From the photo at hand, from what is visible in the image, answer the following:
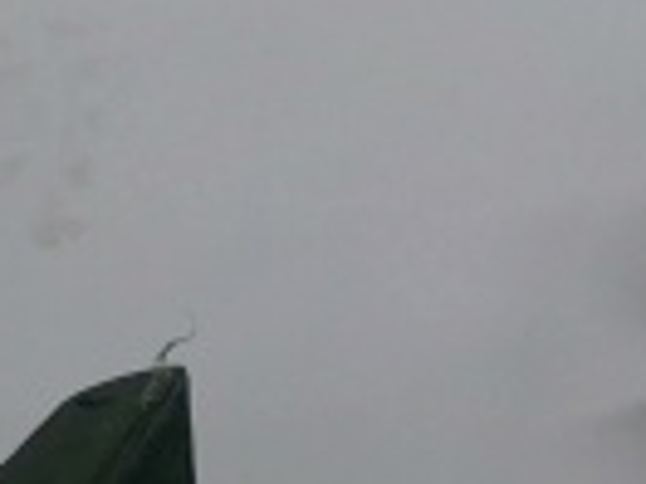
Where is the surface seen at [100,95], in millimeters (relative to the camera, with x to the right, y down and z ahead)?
(-59, -39, 302)

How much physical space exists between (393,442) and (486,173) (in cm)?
8.8

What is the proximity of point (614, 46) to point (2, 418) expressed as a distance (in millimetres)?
198

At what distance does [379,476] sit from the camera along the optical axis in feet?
0.658

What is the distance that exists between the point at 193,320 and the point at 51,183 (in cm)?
6.3

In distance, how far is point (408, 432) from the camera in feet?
0.683

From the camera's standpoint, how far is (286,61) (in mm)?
311

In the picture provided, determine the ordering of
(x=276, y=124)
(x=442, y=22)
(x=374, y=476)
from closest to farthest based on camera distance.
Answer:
(x=374, y=476) < (x=276, y=124) < (x=442, y=22)

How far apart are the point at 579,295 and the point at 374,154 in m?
0.070

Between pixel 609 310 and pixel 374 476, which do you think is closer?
pixel 374 476

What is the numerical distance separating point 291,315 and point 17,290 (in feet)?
0.204

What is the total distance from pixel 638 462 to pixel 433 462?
40 millimetres

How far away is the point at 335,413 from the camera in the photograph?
21.3 cm

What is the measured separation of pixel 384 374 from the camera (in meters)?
0.220

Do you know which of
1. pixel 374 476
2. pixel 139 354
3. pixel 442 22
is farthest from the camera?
pixel 442 22

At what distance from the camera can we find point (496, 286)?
0.238 m

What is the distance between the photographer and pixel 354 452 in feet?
0.672

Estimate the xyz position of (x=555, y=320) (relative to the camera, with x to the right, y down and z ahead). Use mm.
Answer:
(51, 17, 229)

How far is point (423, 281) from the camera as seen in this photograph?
9.46 inches

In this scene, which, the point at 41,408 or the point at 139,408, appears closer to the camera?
the point at 139,408

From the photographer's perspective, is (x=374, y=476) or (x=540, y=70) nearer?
(x=374, y=476)

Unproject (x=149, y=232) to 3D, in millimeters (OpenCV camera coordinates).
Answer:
(-40, -2, 258)

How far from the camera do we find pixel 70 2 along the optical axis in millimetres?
341
